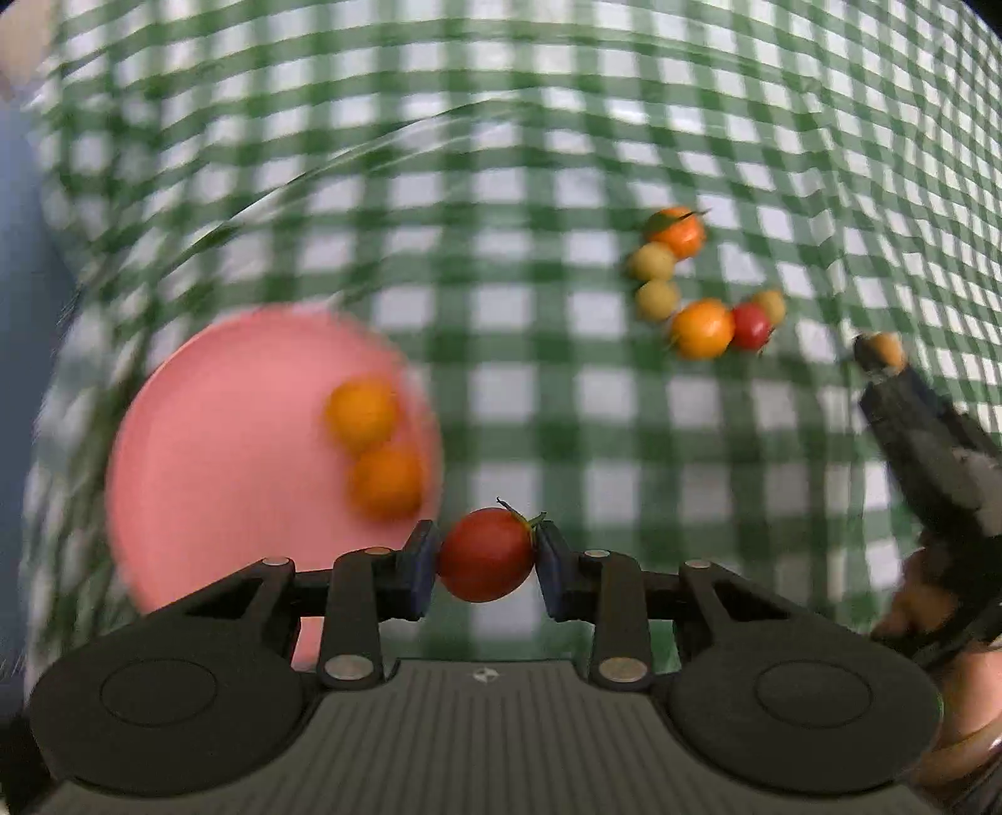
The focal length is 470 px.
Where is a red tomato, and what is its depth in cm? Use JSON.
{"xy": [485, 555], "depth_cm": 12.7}
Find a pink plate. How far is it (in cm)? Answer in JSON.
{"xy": [227, 474], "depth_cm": 23.5}
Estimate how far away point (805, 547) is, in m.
0.232
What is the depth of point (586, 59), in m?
0.335
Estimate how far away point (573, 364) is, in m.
0.270
